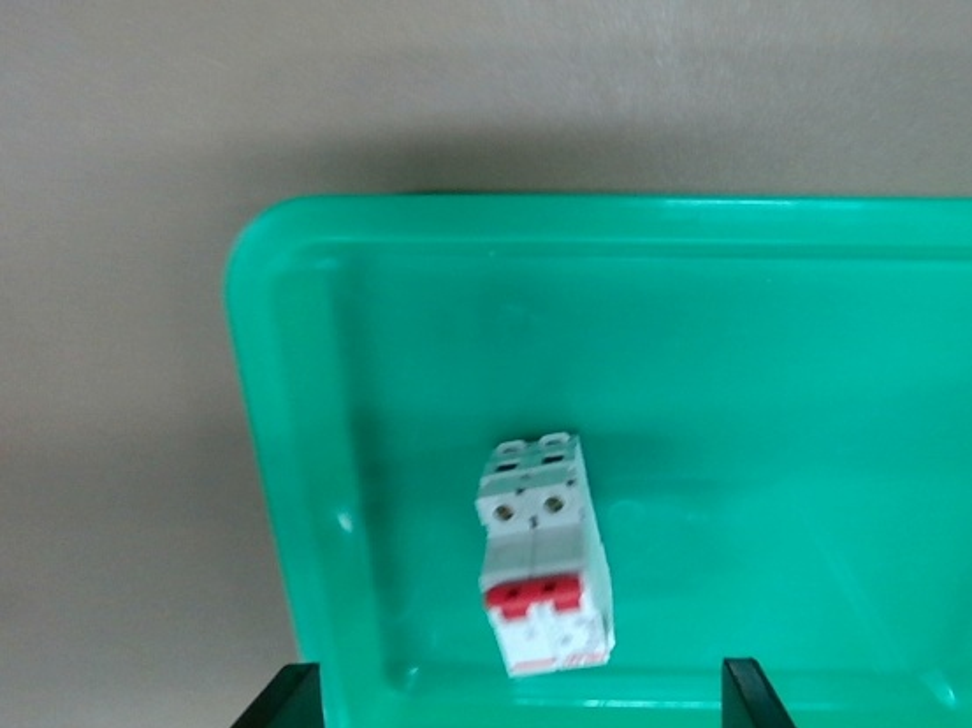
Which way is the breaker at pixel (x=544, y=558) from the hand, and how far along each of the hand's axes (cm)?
0.4 centimeters to the right, then 0.9 centimeters up, then 6.0 centimeters forward
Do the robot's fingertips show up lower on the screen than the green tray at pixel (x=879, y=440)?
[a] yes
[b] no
[a] yes
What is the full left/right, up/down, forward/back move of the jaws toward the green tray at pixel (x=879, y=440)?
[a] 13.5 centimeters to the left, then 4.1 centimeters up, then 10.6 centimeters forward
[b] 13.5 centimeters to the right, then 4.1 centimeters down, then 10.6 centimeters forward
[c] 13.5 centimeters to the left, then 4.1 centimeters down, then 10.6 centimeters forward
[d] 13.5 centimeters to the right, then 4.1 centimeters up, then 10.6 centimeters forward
[d] 13.5 centimeters to the right, then 4.1 centimeters up, then 10.6 centimeters forward
